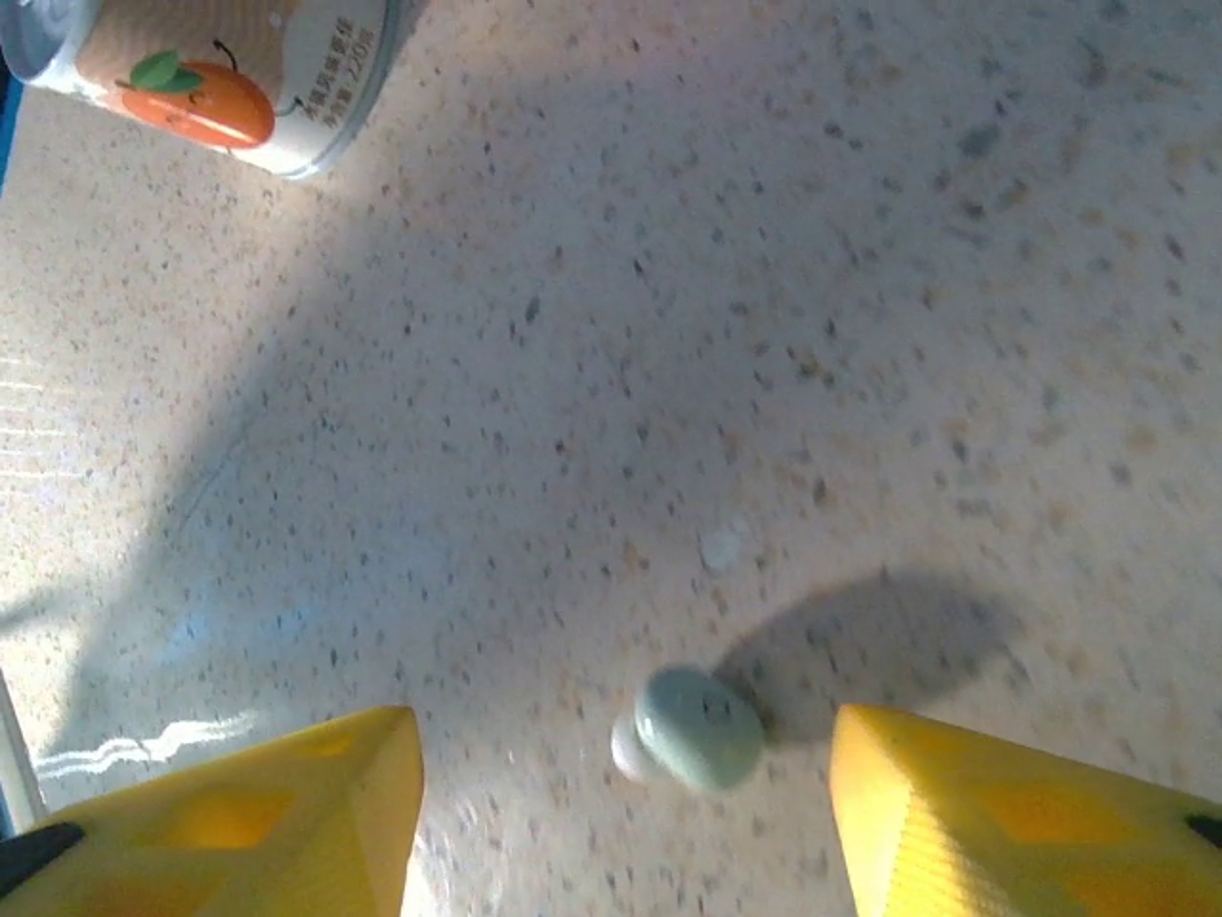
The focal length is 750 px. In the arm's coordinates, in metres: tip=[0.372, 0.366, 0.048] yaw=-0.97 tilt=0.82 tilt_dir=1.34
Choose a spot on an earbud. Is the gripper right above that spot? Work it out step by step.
Earbud: pixel (701, 726)
Going straight down, the gripper lands at: (720, 708)
Error right in the picture ≈ -0.003 m
Error up in the picture ≈ -0.002 m
Picture right, in the arm's axes = (cos(yaw), sin(yaw)) = (cos(-0.97), sin(-0.97)) = (0.565, -0.825)
Picture up, in the arm's axes = (-sin(yaw), cos(yaw)) = (0.825, 0.565)
Move = error right × picture right + error up × picture up = -0.003 × (0.565, -0.825) + (-0.002) × (0.825, 0.565) = (-0.003, 0.001) m
New position = tip + move = (0.372, 0.366) + (-0.003, 0.001) = (0.369, 0.367) m
Length of the move = √((-0.003)² + 0.001²) = 0.003 m
Lined up (within 0.02 m)? 0.003 < 0.02, so yes
